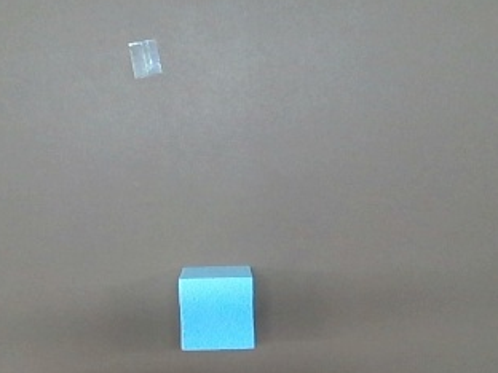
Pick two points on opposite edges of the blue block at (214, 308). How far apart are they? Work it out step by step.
Actual span ≈ 5.8 cm
Opposite edges: (181, 308), (252, 308)
Apparent span = 252 - 181 = 71 px
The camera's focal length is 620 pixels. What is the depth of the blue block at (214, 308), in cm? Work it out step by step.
Distance = focal length · actual span / apparent span = 620 · 5.8 / 71 = 50.6 cm
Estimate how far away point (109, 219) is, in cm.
55.4
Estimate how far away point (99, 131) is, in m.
0.541
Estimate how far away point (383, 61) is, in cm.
52.4
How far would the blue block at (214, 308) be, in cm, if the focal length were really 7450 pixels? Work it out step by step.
Distance = focal length · actual span / apparent span = 7450 · 5.8 / 71 = 608.6 cm
